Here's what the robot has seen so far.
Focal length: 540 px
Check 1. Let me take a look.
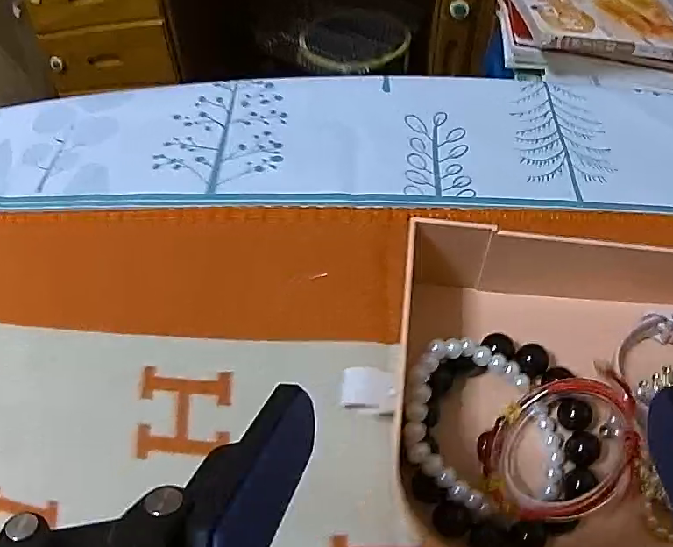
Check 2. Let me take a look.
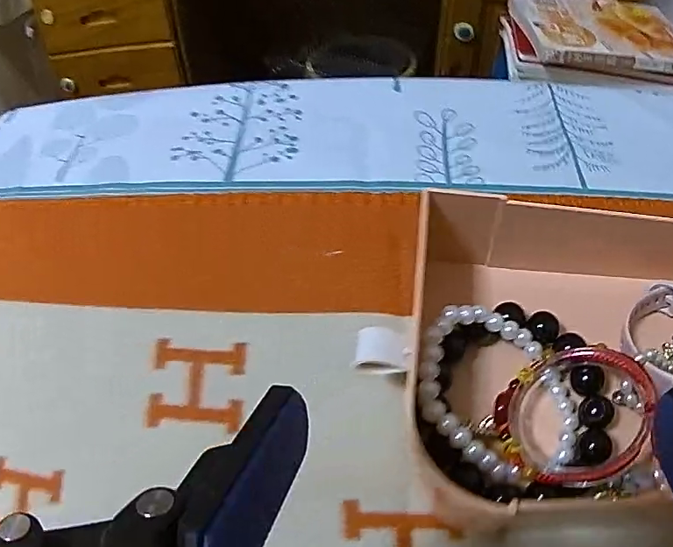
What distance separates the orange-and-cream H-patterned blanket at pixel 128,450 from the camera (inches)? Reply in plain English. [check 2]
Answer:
The orange-and-cream H-patterned blanket at pixel 128,450 has a depth from the camera of 8.5 in.
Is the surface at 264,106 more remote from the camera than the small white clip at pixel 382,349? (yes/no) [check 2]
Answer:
Yes
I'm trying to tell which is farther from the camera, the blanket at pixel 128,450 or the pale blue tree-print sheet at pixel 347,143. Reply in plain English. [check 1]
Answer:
Out of the blanket at pixel 128,450 and the pale blue tree-print sheet at pixel 347,143, the one further from the camera is the pale blue tree-print sheet.
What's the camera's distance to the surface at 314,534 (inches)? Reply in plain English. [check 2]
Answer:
In camera coordinates, the surface at 314,534 has a depth of 7.5 in.
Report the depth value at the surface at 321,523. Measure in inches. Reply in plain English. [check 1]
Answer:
The distance from the camera to the surface at 321,523 is 7.9 in.
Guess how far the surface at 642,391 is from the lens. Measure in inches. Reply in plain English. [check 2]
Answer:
Measured from the camera, the surface at 642,391 is 7.4 in away.
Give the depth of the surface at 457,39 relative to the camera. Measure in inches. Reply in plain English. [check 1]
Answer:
Looking through the camera, the surface at 457,39 is about 34.3 in away.
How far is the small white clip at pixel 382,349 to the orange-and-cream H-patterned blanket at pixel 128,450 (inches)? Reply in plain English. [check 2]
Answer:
distance from the small white clip at pixel 382,349 to the orange-and-cream H-patterned blanket at pixel 128,450 is roughly 4.8 in
